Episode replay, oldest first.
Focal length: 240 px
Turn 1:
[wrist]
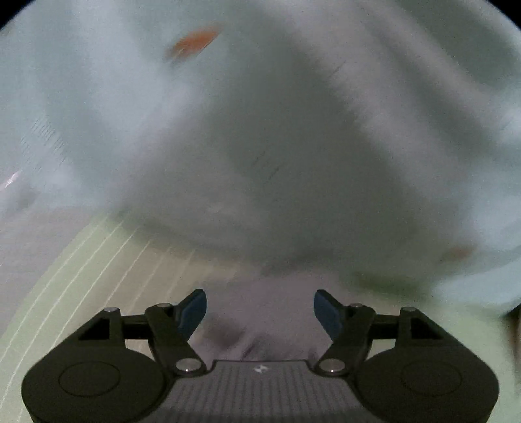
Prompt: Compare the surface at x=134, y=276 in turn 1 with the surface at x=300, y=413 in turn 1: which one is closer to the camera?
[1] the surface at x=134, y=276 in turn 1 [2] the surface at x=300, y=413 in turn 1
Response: [2] the surface at x=300, y=413 in turn 1

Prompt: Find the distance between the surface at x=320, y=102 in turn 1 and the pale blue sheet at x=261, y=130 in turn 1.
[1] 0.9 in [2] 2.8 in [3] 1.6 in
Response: [2] 2.8 in

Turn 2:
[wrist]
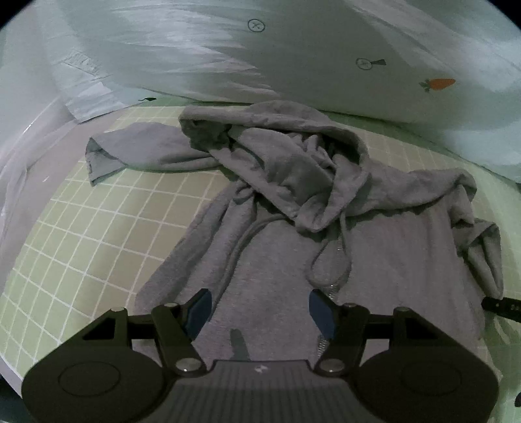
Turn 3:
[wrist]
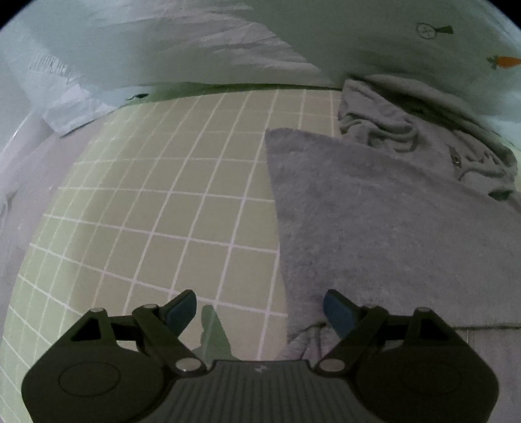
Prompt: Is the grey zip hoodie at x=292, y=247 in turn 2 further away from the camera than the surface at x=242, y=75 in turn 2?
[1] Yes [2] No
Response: [2] No

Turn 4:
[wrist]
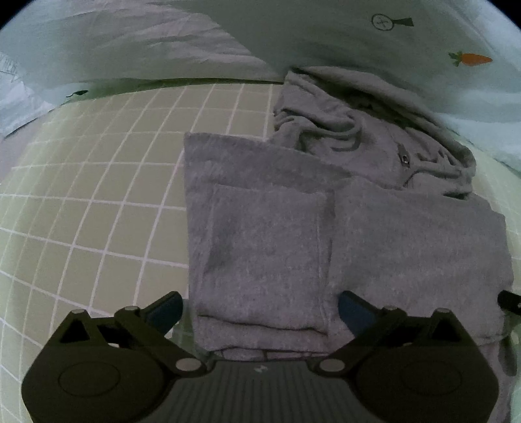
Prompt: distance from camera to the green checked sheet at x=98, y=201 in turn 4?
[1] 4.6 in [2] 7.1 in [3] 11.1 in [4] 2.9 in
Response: [2] 7.1 in

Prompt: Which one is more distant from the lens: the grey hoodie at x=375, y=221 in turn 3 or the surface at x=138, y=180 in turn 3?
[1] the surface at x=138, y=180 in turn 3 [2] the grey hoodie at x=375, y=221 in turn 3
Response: [1] the surface at x=138, y=180 in turn 3

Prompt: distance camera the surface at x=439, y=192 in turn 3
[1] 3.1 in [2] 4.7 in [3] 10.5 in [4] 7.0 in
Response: [4] 7.0 in

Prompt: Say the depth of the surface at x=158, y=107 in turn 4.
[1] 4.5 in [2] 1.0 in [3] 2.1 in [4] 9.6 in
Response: [4] 9.6 in

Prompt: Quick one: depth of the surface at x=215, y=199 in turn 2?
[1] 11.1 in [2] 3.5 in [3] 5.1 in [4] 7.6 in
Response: [1] 11.1 in

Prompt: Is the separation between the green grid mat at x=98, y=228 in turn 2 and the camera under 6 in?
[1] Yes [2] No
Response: [2] No

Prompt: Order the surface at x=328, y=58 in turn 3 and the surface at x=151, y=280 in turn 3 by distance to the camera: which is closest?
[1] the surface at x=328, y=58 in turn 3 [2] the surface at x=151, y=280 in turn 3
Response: [2] the surface at x=151, y=280 in turn 3

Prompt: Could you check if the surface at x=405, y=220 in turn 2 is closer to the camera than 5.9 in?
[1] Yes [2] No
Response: [2] No

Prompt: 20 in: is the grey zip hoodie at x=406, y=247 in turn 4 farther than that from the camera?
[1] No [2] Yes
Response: [1] No

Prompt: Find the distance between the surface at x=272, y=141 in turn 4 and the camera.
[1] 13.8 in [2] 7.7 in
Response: [2] 7.7 in

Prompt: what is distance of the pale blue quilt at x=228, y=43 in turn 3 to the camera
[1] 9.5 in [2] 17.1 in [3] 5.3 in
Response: [1] 9.5 in

